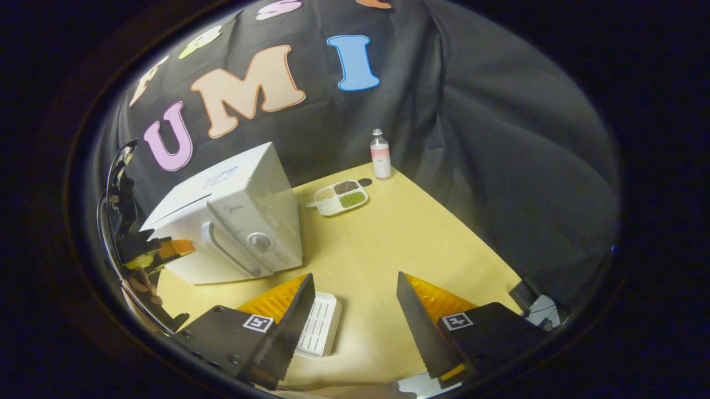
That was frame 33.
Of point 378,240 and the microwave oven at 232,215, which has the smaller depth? the microwave oven at 232,215
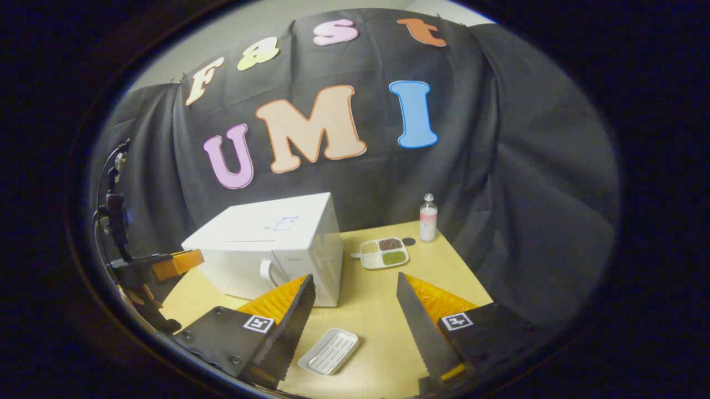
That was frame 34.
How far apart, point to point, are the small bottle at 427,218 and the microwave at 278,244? 45.0 cm
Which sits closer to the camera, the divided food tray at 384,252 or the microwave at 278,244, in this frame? the microwave
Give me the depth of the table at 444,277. 41.2 cm
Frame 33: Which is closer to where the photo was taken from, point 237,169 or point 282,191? point 237,169
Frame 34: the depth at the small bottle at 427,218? 54.1 cm
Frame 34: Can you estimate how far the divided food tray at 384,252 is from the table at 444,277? 22.5 cm
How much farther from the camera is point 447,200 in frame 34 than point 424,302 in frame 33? 59.3 cm
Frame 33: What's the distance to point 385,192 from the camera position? 53.9 cm
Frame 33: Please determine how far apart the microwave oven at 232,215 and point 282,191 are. 19.1 cm
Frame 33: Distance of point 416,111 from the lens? 62.0 cm
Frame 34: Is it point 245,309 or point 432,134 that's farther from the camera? point 432,134
